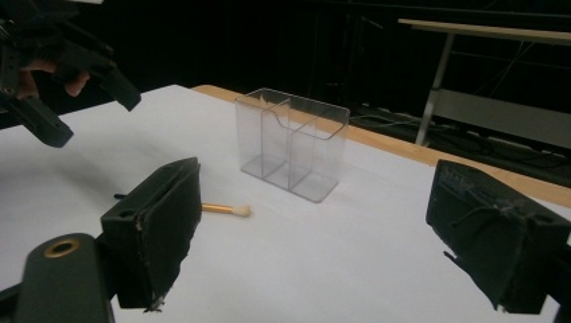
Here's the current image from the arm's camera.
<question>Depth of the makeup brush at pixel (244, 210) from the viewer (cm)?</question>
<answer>~32.6 cm</answer>
